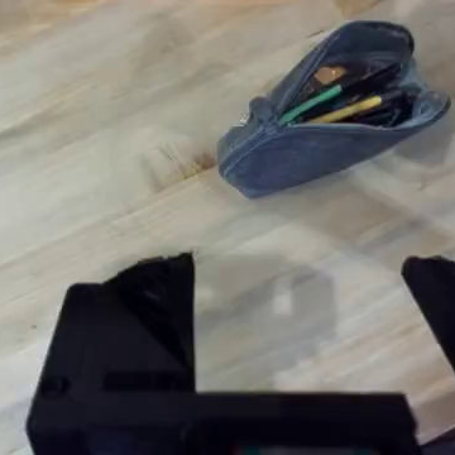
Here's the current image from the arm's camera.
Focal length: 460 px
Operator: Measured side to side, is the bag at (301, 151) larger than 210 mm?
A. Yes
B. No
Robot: B. No
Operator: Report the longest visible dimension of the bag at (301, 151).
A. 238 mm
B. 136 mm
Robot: A. 238 mm
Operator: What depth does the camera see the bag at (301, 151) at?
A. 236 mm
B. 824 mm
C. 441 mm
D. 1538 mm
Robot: C. 441 mm
